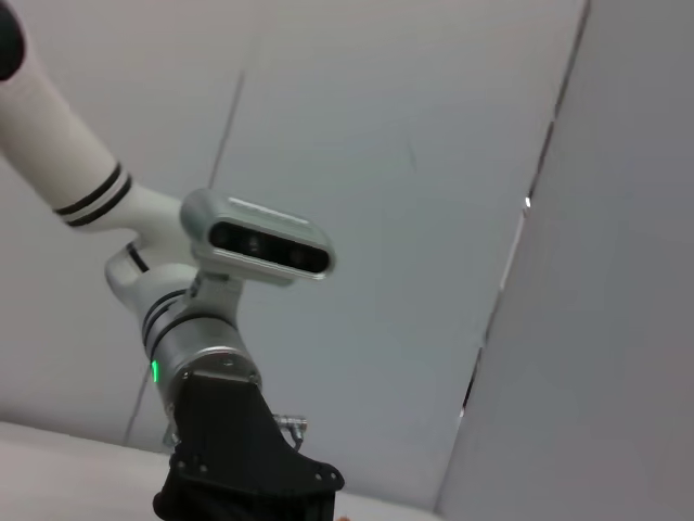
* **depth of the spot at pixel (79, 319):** 0.784 m
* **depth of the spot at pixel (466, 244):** 0.925 m
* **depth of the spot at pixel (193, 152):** 0.801 m
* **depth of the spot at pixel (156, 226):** 0.476 m
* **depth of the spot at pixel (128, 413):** 0.809 m
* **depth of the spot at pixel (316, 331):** 0.868 m
